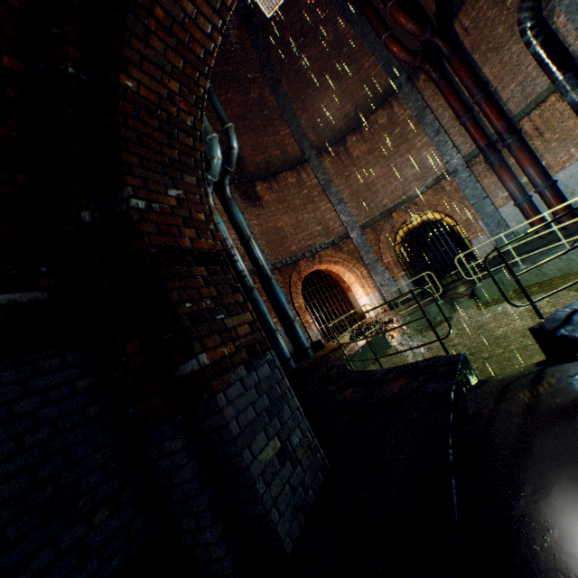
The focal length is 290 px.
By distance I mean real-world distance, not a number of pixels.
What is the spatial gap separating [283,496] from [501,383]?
10.6 feet

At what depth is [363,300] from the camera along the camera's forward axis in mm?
15453

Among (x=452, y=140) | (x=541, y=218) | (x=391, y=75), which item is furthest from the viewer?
(x=391, y=75)

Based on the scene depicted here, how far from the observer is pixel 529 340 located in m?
10.4

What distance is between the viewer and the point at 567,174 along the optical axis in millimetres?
10492

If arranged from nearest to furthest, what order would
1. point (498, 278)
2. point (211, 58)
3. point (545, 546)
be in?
point (545, 546) < point (211, 58) < point (498, 278)

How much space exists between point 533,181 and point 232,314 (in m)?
13.6

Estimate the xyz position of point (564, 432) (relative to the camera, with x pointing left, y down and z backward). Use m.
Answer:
(-2.23, 1.16, -2.34)

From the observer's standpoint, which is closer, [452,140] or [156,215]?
[156,215]

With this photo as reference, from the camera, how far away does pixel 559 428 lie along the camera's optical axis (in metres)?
2.40

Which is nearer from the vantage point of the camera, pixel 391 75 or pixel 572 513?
pixel 572 513

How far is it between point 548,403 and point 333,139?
1620 centimetres

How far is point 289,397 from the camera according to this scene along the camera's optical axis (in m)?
2.45

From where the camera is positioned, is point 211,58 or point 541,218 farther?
point 541,218

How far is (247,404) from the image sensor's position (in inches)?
79.3

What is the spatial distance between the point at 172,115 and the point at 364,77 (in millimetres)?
16468

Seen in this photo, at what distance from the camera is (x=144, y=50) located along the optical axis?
6.49ft

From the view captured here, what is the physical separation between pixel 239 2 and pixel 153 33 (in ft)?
54.5

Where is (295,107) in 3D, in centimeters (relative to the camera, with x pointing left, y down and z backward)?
(-38, -1015, -1612)

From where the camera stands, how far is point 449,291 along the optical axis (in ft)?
46.6

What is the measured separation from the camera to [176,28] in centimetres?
208

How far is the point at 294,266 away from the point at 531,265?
9305mm

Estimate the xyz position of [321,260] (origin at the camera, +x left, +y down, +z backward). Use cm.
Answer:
(-170, -151, -1529)
